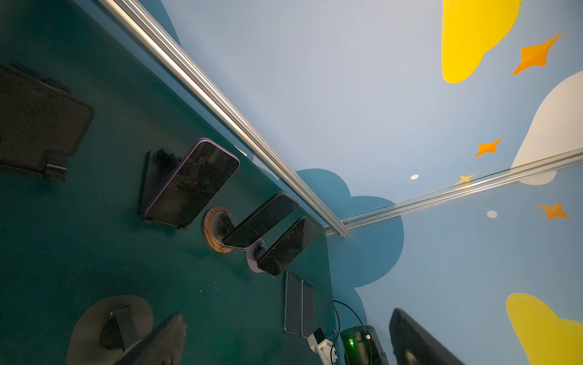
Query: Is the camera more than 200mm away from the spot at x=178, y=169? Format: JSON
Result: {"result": true}
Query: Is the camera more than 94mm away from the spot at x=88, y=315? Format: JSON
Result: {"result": true}
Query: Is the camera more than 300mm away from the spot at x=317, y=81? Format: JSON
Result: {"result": true}
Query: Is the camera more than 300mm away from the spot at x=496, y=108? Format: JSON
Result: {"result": true}
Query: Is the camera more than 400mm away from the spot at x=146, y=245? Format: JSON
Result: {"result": false}
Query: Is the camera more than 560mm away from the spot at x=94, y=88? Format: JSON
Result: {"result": false}
